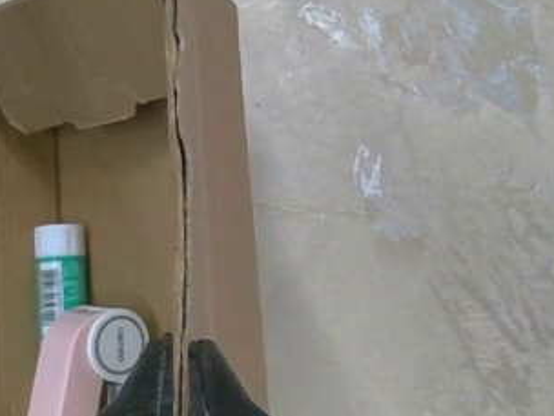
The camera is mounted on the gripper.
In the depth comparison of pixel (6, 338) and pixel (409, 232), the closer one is pixel (6, 338).
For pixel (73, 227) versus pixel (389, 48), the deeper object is pixel (389, 48).
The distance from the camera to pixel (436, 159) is 360 millimeters.
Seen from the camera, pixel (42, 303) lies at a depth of 299 millimeters.
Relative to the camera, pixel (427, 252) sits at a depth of 349 millimeters.
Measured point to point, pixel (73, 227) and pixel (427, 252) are 150 millimeters apart.
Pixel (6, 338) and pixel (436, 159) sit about 199 millimeters from each other.
